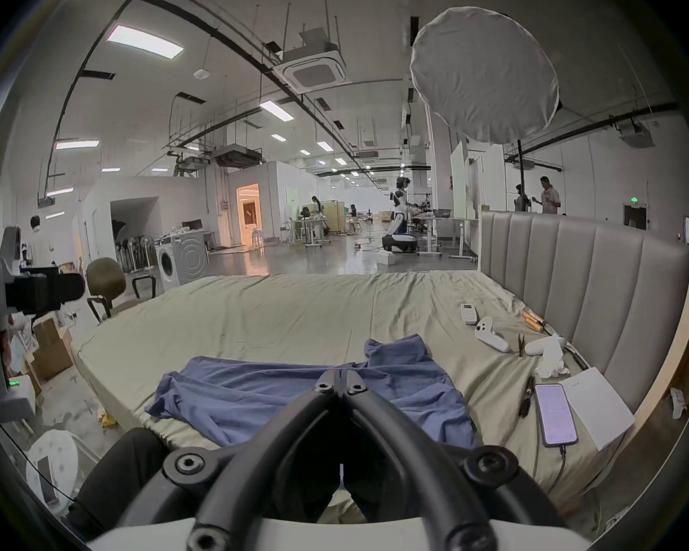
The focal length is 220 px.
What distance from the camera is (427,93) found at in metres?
0.956

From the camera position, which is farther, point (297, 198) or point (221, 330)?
point (297, 198)

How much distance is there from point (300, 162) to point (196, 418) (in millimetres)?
8701

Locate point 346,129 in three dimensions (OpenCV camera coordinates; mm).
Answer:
(102, -5667, 7356)

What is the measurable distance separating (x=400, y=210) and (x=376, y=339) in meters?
3.921

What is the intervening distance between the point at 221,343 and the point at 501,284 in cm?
114.9

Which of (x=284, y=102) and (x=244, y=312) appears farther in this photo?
(x=284, y=102)

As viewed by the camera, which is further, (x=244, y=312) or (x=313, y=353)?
(x=244, y=312)

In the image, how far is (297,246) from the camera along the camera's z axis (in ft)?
20.427

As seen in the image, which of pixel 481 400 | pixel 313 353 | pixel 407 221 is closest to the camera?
pixel 481 400

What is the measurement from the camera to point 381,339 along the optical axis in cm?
59.5

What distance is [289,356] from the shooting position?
1.750 ft

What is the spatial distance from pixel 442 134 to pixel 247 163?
6373mm

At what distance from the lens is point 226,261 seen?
16.650 feet

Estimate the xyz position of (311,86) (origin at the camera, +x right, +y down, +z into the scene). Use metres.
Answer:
(-0.555, -3.315, 2.889)

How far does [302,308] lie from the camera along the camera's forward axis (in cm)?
82.5

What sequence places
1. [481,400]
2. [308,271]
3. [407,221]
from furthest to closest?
1. [407,221]
2. [308,271]
3. [481,400]

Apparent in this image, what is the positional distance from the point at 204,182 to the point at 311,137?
4318mm

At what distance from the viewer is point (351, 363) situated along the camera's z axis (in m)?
0.497

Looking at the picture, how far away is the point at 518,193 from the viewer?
378.4 cm

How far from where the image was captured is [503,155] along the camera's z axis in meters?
1.920

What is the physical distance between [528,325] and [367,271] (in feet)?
9.073

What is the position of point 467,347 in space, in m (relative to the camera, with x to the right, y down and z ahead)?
(0.327, 0.189, 0.505)
